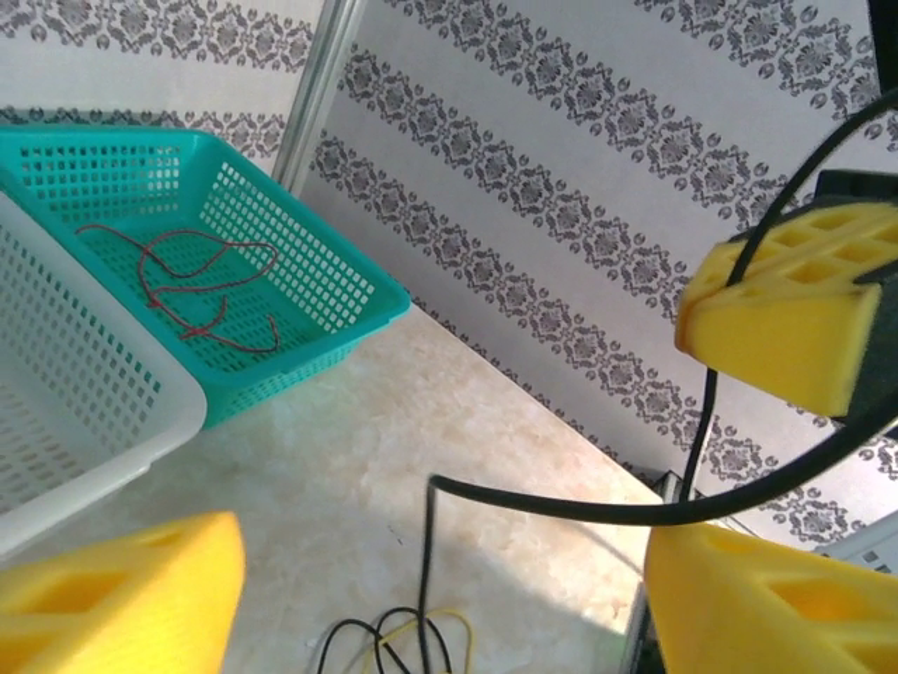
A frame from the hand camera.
The distance separating the white basket near (98, 400) from the fingertips is 39.1 cm.
